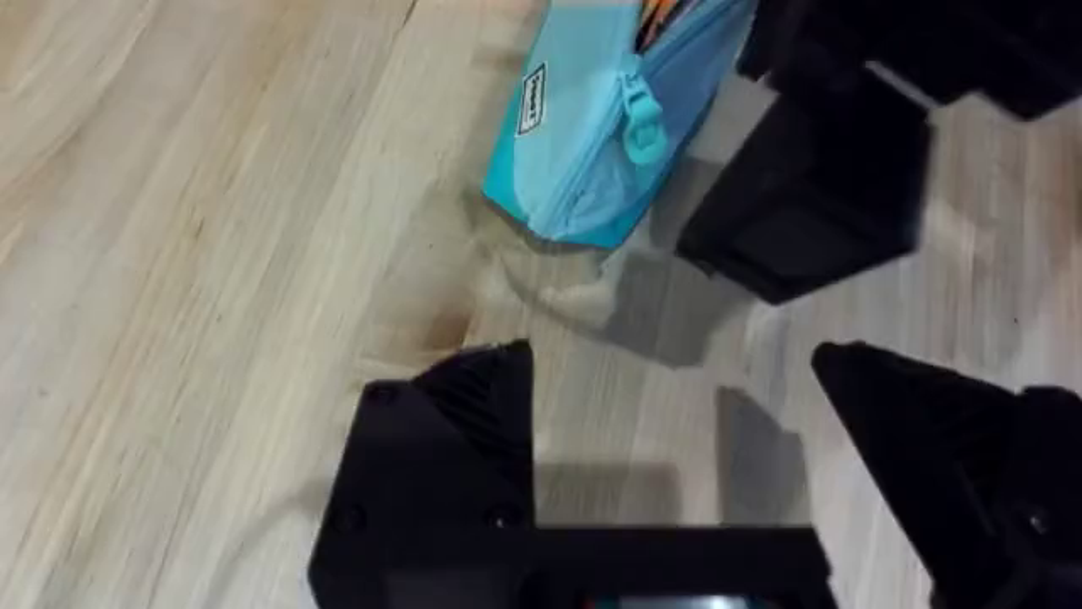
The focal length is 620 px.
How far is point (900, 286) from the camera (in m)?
0.324
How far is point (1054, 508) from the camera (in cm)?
10.3
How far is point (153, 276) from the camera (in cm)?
30.5
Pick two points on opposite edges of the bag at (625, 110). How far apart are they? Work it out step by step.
Actual span ~ 8.9 cm
Opposite edges: (524, 68), (689, 137)
Span in the image = sqrt((689 - 524)**2 + (137 - 68)**2) = 179 px
